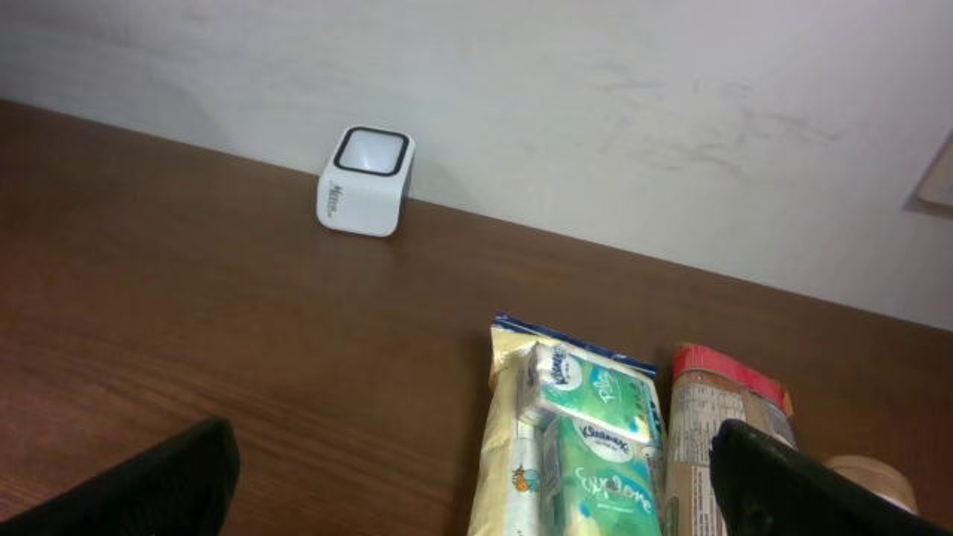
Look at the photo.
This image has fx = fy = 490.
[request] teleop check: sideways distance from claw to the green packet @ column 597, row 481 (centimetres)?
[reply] Right 6.1 centimetres.
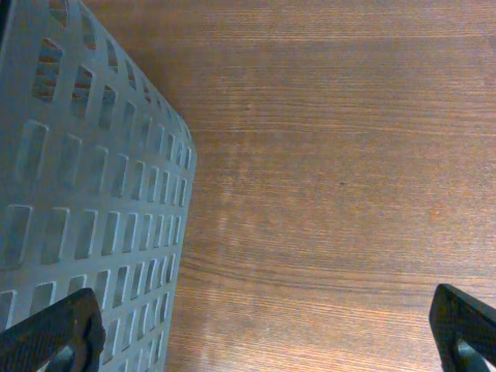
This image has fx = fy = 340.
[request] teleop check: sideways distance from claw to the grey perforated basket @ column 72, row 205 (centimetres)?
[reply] Left 10.1 centimetres.
